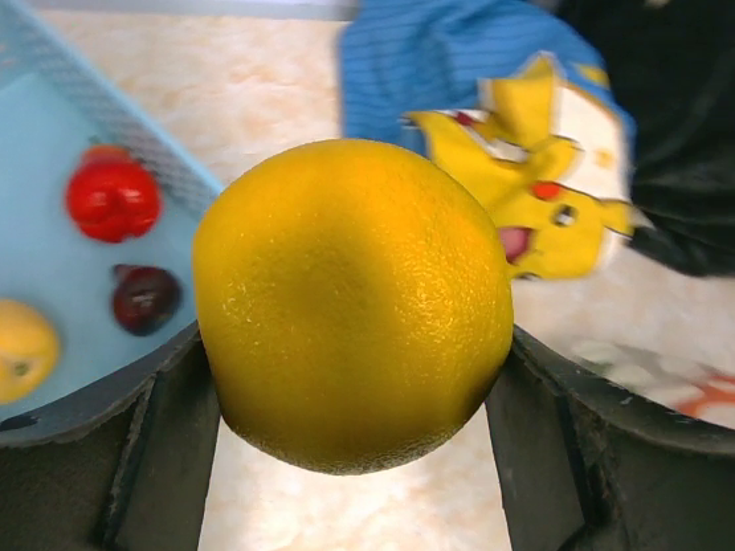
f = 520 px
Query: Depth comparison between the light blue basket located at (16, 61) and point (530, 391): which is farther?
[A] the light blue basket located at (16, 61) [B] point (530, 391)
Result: [A]
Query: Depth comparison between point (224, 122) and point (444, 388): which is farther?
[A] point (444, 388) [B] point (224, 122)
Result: [B]
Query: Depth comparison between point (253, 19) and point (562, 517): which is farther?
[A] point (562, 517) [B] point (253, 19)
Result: [B]
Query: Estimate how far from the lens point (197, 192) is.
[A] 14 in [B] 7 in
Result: [A]
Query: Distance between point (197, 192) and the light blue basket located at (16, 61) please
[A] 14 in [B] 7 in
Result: [B]
